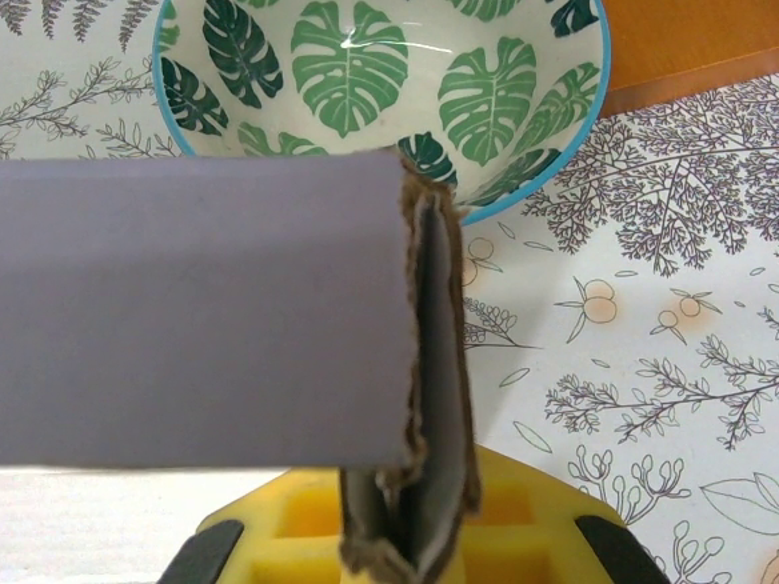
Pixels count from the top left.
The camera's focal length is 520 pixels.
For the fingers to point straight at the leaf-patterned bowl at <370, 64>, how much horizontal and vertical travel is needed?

left 1.1 cm, up 5.7 cm

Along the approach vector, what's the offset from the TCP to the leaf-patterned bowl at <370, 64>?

13.2 cm

